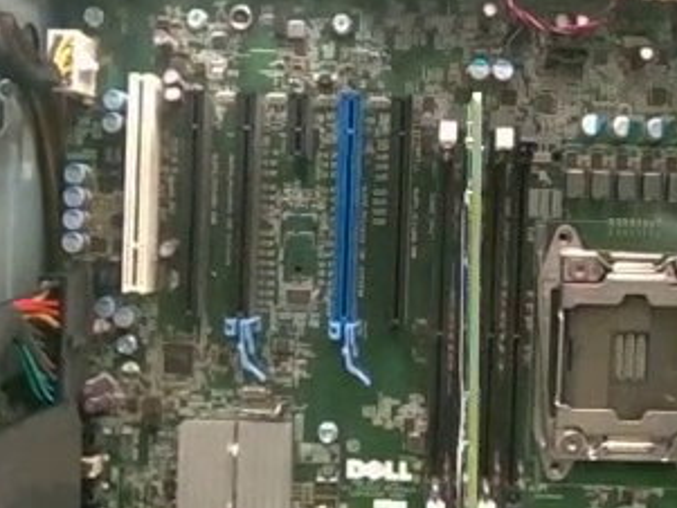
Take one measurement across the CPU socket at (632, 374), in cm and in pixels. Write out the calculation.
Actual span ≈ 8.4 cm
Endpoints: (630, 462), (636, 253)
Apparent span = √((636 - 630)² + (462 - 253)²) = 209 px
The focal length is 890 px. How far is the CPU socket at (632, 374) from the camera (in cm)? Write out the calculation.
Distance from the camera = focal length × actual span / apparent span = 890 × 8.4 / 209 = 35.8 cm
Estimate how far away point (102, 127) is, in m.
0.355
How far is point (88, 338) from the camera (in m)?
0.351
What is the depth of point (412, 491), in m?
0.360
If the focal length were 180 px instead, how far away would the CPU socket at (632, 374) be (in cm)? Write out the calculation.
Distance from the camera = focal length × actual span / apparent span = 180 × 8.4 / 209 = 7.2 cm
